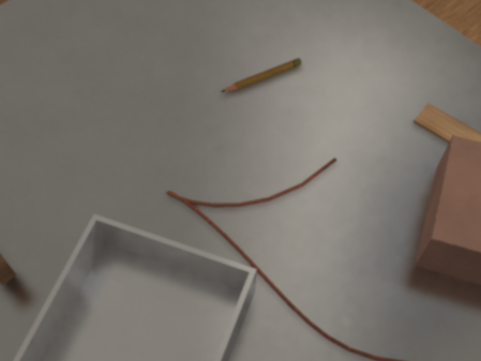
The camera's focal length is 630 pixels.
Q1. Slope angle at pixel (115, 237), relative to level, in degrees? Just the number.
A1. 90

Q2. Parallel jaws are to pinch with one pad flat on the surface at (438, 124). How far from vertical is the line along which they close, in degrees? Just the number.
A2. 0

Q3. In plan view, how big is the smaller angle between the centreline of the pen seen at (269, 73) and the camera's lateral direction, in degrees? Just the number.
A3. 27

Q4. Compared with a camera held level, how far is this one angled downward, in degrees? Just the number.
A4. 58

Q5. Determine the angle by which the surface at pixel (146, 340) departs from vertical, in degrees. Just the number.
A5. 90

